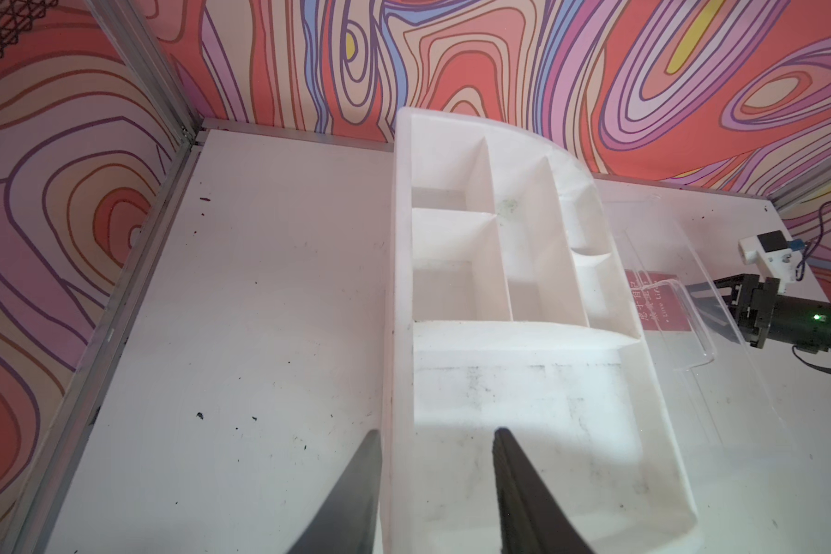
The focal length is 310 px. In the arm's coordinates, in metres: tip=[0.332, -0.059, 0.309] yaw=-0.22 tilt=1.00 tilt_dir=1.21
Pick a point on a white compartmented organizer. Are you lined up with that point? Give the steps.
White compartmented organizer: pixel (517, 349)
Where the gripper would land if it went straight down: (384, 456)
Gap right in the image ≈ 0.071 m
Gap up in the image ≈ 0.056 m
Image right, in the arm's axes = (cos(yaw), sin(yaw)) = (cos(-0.22), sin(-0.22)) = (0.976, -0.218)
Image up, in the arm's axes = (-sin(yaw), cos(yaw)) = (0.218, 0.976)
Move = gap right * image right + gap up * image up = 0.071 * (0.976, -0.218) + 0.056 * (0.218, 0.976) = (0.082, 0.039) m
New position = tip + move = (0.332, -0.059) + (0.082, 0.039) = (0.414, -0.020) m
Length of the move = sqrt(0.082^2 + 0.039^2) = 0.091 m
Lined up (within 0.02 m)? 0.091 >= 0.02, so no
